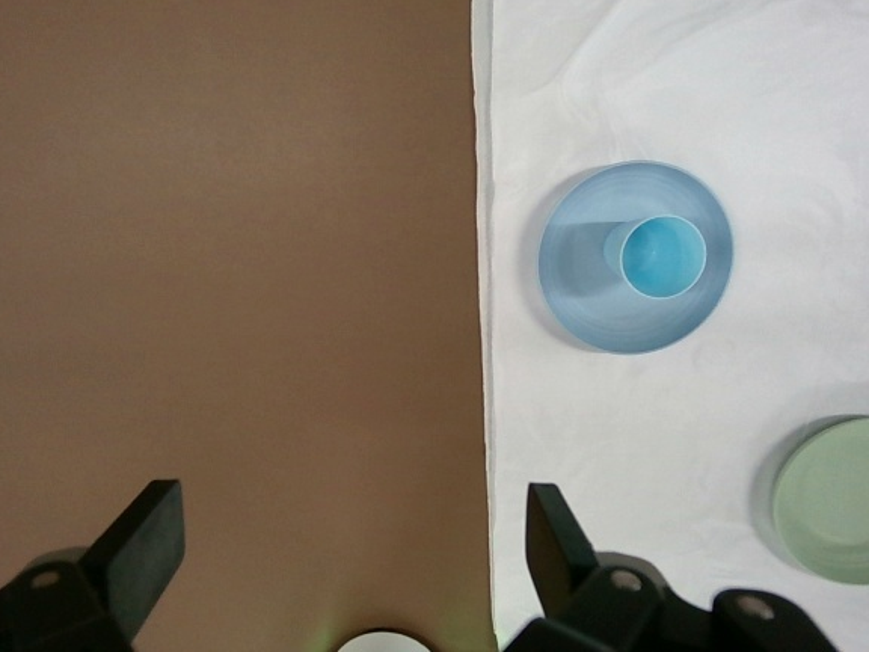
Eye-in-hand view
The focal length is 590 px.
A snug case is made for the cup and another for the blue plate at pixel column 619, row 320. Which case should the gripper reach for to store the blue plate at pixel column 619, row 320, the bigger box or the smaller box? The bigger box.
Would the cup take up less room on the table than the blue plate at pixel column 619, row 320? Yes.
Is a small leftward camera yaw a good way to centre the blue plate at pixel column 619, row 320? No.
